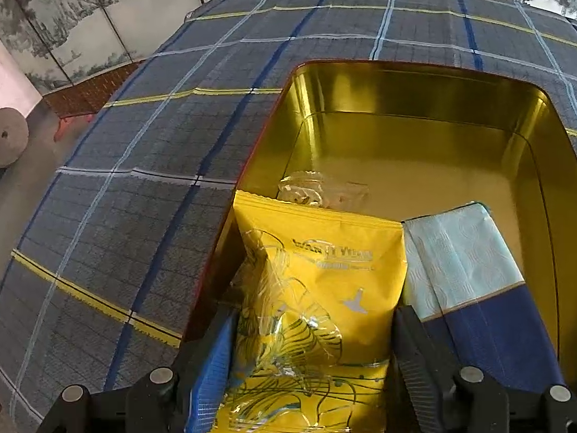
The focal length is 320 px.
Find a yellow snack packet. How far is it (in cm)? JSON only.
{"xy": [322, 276], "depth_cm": 11.1}
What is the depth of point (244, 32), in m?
0.355
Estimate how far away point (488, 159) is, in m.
0.196
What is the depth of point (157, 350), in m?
0.161
